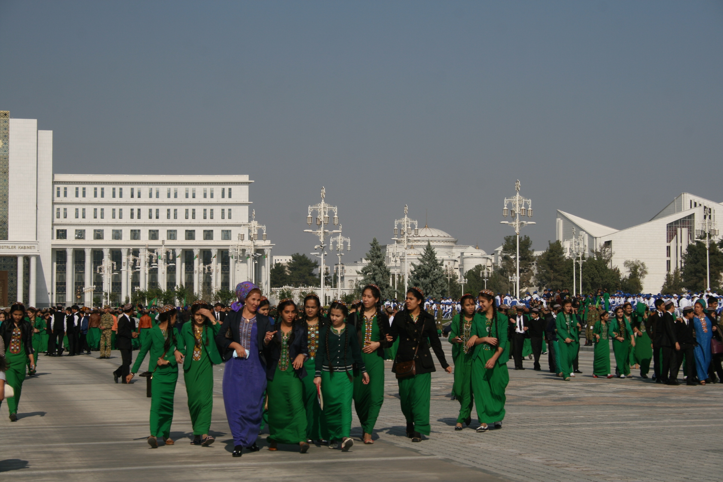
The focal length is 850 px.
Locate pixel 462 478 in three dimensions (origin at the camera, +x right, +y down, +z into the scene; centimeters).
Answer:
(86, 203, 725)

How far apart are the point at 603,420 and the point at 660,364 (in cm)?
698

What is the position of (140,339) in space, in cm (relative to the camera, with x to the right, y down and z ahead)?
(-622, 277, 2386)

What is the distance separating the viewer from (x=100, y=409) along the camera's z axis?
13.0m

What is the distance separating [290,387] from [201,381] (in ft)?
3.47

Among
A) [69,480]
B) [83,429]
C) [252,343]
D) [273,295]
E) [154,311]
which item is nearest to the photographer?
[69,480]

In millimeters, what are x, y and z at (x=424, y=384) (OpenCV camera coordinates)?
(700, 1602, 9484)

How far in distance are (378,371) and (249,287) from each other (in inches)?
68.0

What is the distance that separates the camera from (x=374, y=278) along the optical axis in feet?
235

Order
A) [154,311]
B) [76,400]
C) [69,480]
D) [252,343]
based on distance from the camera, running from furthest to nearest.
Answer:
1. [154,311]
2. [76,400]
3. [252,343]
4. [69,480]

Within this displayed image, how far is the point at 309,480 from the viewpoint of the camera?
7207mm

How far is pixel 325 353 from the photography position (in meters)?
9.05

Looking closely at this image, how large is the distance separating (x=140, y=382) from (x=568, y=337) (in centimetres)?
922

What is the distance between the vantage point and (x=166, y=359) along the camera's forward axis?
9.40 meters

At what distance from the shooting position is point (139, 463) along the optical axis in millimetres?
8078

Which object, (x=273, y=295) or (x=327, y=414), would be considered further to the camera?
(x=273, y=295)

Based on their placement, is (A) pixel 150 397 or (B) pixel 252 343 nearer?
(B) pixel 252 343

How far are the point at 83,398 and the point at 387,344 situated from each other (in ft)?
24.6

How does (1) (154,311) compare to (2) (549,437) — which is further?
(1) (154,311)

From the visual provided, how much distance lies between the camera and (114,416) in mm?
12031

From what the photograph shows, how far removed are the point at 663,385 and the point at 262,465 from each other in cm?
1098

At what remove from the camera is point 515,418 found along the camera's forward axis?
11.4 m

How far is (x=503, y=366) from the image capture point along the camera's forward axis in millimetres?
10406
